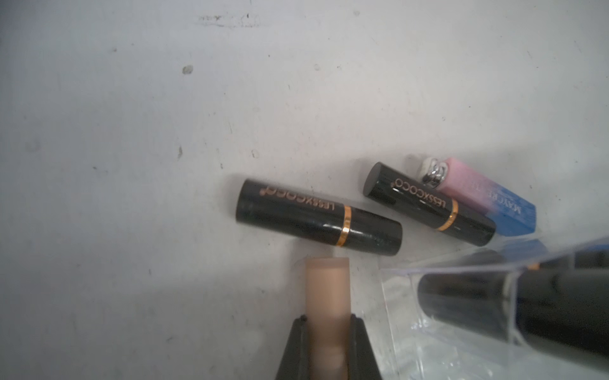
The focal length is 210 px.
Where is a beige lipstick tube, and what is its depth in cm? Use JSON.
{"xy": [335, 306], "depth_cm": 8.7}
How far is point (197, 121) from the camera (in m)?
0.112
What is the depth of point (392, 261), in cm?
12.3
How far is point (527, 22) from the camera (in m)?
0.223
